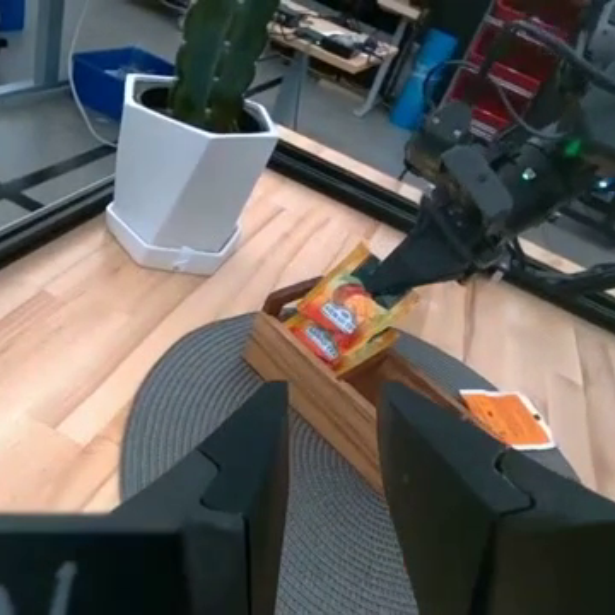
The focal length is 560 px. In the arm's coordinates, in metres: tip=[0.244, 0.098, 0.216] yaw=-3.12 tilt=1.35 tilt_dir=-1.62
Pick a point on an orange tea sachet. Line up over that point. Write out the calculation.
Orange tea sachet: pixel (335, 316)
Spot straight below the gripper: below the image
Offset right in the image ≈ 0.071 m
Offset up in the image ≈ 0.266 m
Image right, in the arm's axes = (cos(yaw), sin(yaw)) = (cos(-3.12), sin(-3.12)) = (-1.000, -0.022)
Image up, in the arm's axes = (-sin(yaw), cos(yaw)) = (0.022, -1.000)
Move = offset right × image right + offset up × image up = 0.071 × (-1.000, -0.022) + 0.266 × (0.022, -1.000) = (-0.065, -0.268) m
Goal = tip + move = (0.244, 0.098) + (-0.065, -0.268) = (0.179, -0.170) m
Distance to move = √((-0.065)² + (-0.268)²) = 0.276 m
Lined up to begin with (within 0.02 m)? 0.276 ≥ 0.02, so no
